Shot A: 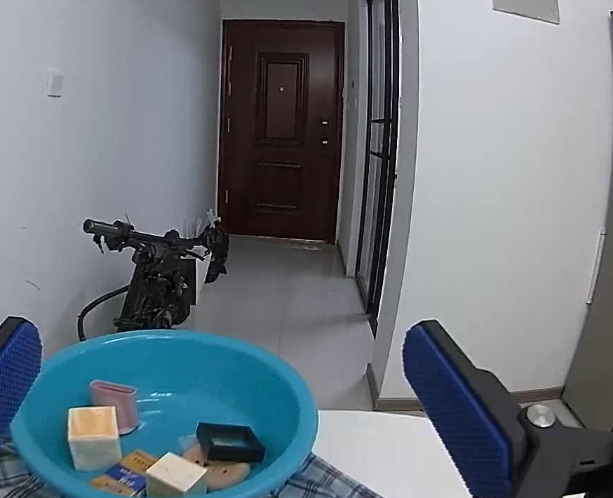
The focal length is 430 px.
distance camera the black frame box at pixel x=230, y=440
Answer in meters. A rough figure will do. 0.5 m
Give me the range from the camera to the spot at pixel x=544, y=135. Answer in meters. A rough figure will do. 1.5 m
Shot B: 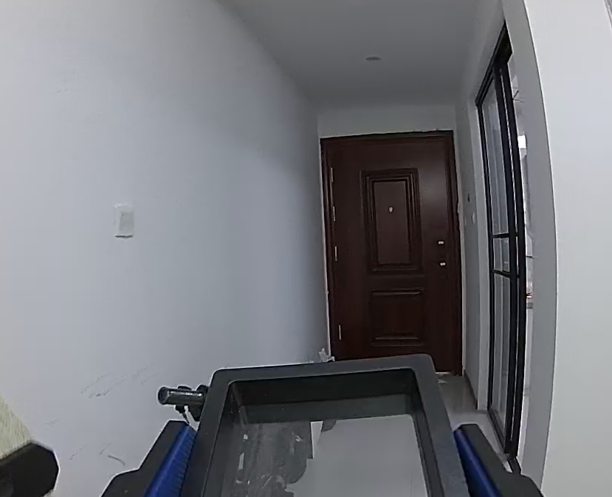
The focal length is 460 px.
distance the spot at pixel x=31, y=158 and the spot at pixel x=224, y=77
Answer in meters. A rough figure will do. 1.3 m
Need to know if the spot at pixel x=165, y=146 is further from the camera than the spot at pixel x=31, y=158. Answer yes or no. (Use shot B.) yes
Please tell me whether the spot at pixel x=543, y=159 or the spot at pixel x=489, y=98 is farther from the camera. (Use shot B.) the spot at pixel x=489, y=98
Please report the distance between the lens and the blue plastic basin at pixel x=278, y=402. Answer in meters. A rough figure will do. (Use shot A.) 0.5 m
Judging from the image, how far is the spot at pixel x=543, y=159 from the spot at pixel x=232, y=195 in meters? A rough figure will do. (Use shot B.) 1.4 m
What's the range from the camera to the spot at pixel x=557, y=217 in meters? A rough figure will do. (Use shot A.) 1.6 m
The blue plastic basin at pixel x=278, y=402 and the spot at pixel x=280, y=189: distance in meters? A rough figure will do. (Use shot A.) 3.8 m
